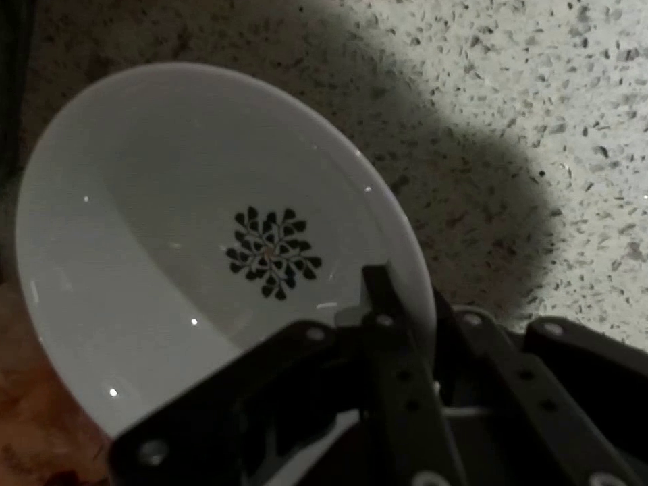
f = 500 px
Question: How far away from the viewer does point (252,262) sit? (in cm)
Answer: Point (252,262) sits about 21.0 cm away.

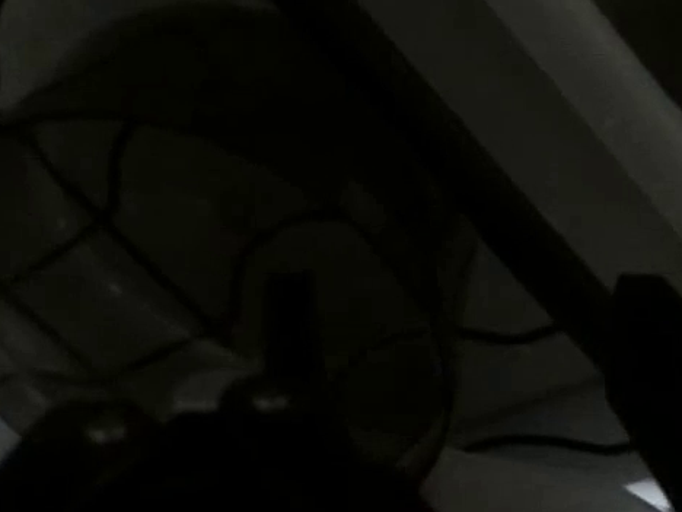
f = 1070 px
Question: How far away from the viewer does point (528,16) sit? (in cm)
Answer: Point (528,16) sits about 19.5 cm away.

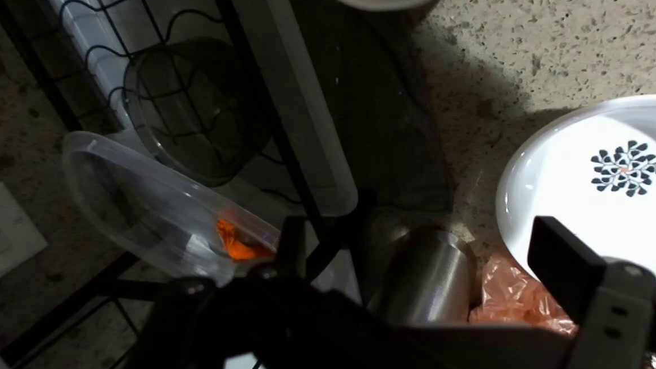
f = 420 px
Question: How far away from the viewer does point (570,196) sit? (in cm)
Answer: Point (570,196) sits about 29.6 cm away.

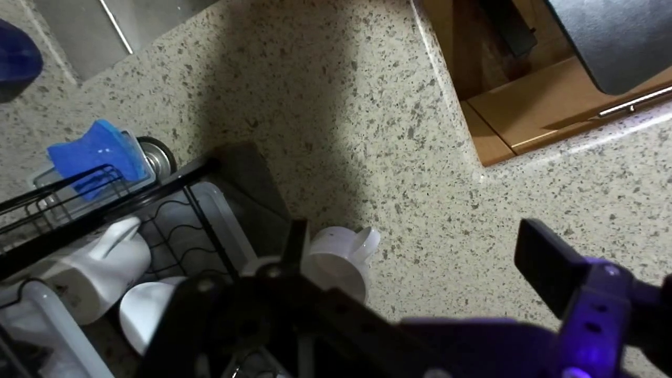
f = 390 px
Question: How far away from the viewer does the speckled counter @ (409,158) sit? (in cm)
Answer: The speckled counter @ (409,158) sits about 49.8 cm away.

